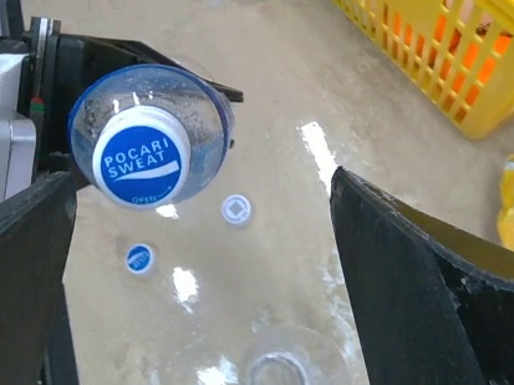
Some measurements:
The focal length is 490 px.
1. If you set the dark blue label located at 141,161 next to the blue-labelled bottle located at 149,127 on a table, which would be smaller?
The dark blue label
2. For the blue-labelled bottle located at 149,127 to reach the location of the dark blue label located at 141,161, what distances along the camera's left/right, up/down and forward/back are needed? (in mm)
Left 3 mm, down 10 mm, forward 1 mm
